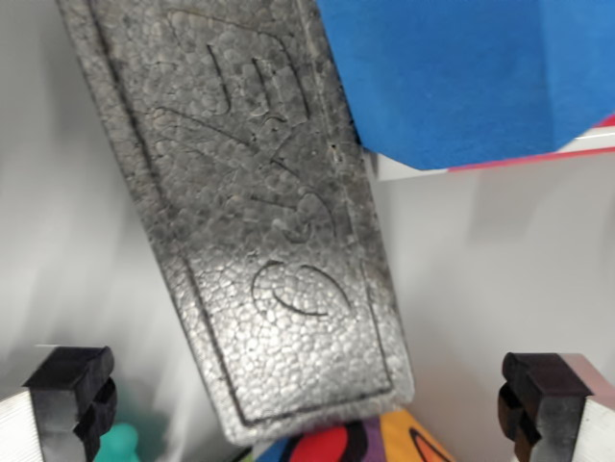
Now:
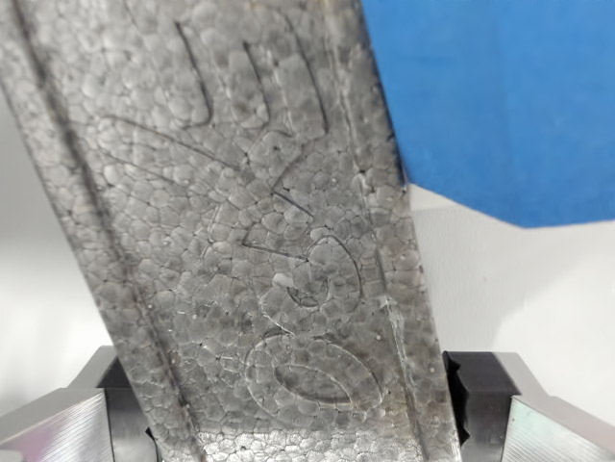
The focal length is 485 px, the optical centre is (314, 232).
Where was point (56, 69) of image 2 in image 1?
[125, 75]
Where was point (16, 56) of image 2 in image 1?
[100, 66]
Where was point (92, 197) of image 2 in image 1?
[148, 163]
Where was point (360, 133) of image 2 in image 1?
[331, 119]
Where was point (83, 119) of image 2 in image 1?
[143, 110]
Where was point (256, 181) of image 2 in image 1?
[260, 152]
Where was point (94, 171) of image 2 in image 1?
[149, 146]
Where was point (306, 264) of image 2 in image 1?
[295, 212]
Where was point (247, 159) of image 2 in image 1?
[254, 137]
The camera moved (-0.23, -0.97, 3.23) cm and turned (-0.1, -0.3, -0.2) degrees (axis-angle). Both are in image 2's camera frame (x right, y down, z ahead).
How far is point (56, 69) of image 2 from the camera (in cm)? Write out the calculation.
Same point in image 1: (125, 75)
Lens distortion: small
Corrected for the turn = (125, 75) rotated by (0.1, 0.3, 0.2) degrees = (128, 74)
Disparity in x = 128 − 56 = 72 px
Pixels from centre = 128 − 314 = -186 px
Depth = (focal length × move right − pixels from centre × move ahead) ÷ disparity = (485 × (-0.23) − (-186) × 3.23) ÷ 72 = (-111.55 − (-600.78)) ÷ 72 = 489.23 ÷ 72 = 6.8 cm
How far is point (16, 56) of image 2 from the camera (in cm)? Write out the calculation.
Same point in image 1: (100, 66)
Lens distortion: small
Corrected for the turn = (100, 66) rotated by (0.1, 0.3, 0.2) degrees = (103, 65)
Disparity in x = 103 − 16 = 87 px
Pixels from centre = 103 − 314 = -211 px
Depth = (focal length × move right − pixels from centre × move ahead) ÷ disparity = (485 × (-0.23) − (-211) × 3.23) ÷ 87 = (-111.55 − (-681.53)) ÷ 87 = 569.98 ÷ 87 = 6.6 cm
